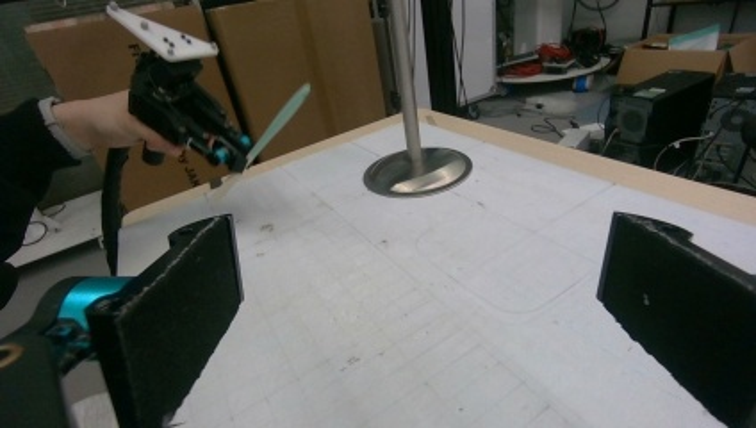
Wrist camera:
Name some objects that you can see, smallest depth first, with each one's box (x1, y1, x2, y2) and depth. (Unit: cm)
metal pole stand: [364, 0, 472, 198]; 52.2 cm
black computer tower: [694, 73, 756, 182]; 134.9 cm
black computer tower: [603, 70, 715, 171]; 146.1 cm
cardboard box: [27, 7, 235, 210]; 168.1 cm
cardboard box: [207, 0, 385, 160]; 190.4 cm
cardboard box: [617, 34, 756, 86]; 233.1 cm

